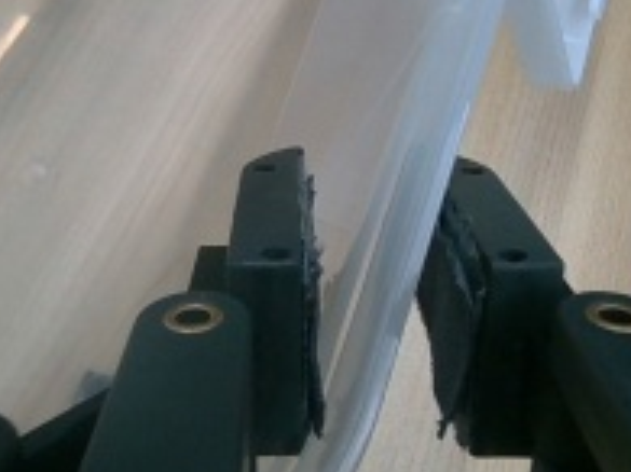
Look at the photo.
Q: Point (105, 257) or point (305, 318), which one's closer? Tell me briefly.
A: Should be point (305, 318).
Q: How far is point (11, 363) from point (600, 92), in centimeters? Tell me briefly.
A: About 19.3 cm.
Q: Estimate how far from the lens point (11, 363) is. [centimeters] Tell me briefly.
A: Roughly 16.2 cm from the viewpoint.
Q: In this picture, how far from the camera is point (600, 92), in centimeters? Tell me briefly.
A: I'd estimate 22.9 cm.
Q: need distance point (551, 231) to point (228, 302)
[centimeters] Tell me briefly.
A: It comes to 15.2 cm.
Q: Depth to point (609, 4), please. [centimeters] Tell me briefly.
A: The depth is 24.4 cm.
